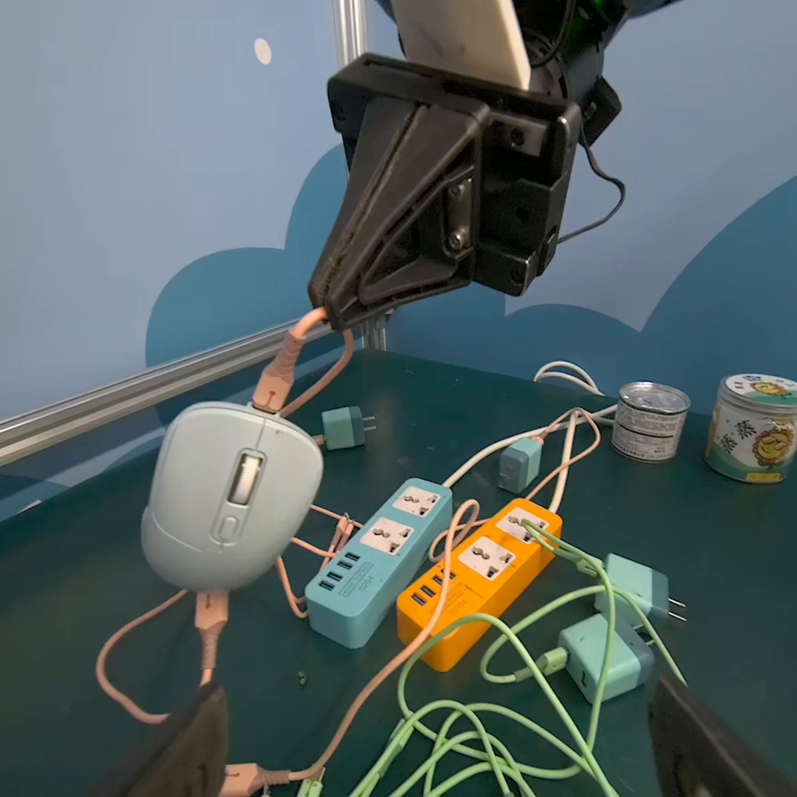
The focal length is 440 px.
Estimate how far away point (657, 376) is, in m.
0.647
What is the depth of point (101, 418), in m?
0.453
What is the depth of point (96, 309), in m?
0.472
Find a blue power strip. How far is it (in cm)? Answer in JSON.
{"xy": [362, 587], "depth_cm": 30.5}
